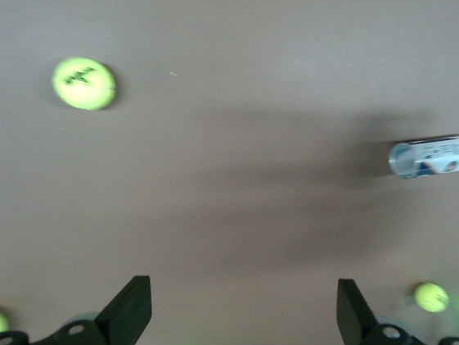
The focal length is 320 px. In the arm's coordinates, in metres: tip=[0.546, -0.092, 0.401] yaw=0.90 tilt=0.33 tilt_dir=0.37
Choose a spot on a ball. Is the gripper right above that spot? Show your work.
Ball: pixel (84, 82)
Where the gripper would land: (190, 158)
Error right in the picture ~ -0.132 m
Error up in the picture ~ 0.123 m
Picture right, in the arm's axes = (cos(yaw), sin(yaw)) = (cos(0.90), sin(0.90)) = (0.622, 0.783)
Picture up, in the arm's axes = (-sin(yaw), cos(yaw)) = (-0.783, 0.622)
Move = error right * picture right + error up * picture up = -0.132 * (0.622, 0.783) + 0.123 * (-0.783, 0.622) = (-0.178, -0.027) m
New position = tip + move = (0.546, -0.092) + (-0.178, -0.027) = (0.368, -0.119) m
Length of the move = sqrt((-0.178)**2 + (-0.027)**2) = 0.180 m
Lined up (within 0.02 m)? 0.180 >= 0.02, so no
